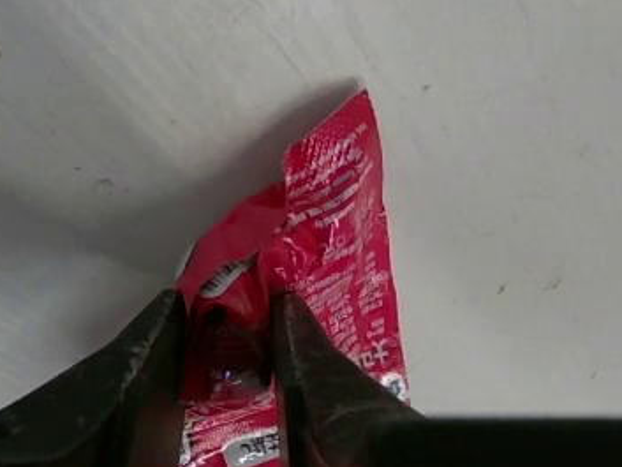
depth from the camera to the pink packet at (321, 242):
14.7 centimeters
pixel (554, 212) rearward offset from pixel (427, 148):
3.2 centimeters
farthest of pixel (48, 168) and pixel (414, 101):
pixel (414, 101)
